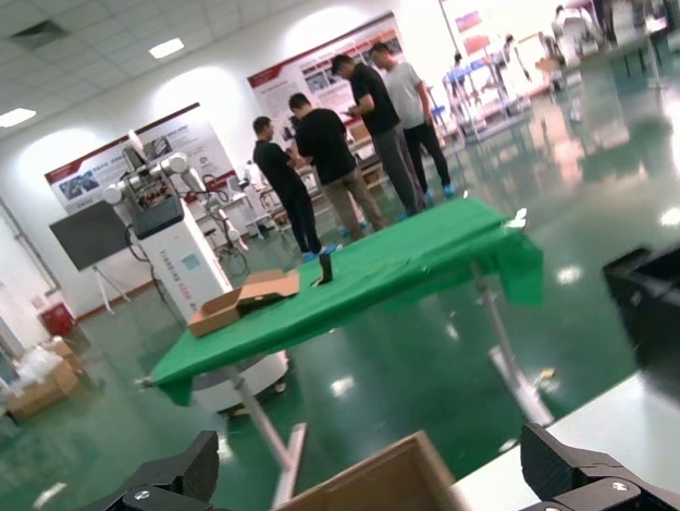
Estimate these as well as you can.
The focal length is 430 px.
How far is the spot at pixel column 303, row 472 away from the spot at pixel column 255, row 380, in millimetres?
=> 629
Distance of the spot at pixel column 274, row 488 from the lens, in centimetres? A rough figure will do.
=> 169
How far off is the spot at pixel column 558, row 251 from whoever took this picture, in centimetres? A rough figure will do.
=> 253
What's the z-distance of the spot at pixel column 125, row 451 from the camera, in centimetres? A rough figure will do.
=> 255
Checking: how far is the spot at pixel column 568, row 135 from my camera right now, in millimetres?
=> 4731
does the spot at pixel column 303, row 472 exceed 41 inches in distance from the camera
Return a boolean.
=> true
